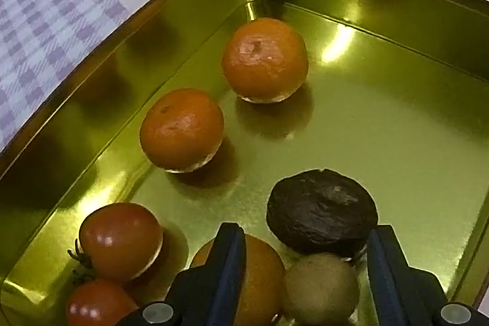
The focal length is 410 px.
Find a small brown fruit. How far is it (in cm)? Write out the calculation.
Position in the image: (320, 289)
Opposite edges: (284, 286), (360, 295)
Apparent size = √((360 − 284)² + (295 − 286)²) = 77 px
Real size ≈ 2.5 cm
Depth = focal length × real size / apparent size = 410 × 2.5 / 77 = 13.3 cm
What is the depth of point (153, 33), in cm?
19.1
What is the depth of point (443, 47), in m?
0.20
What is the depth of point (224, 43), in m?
0.23
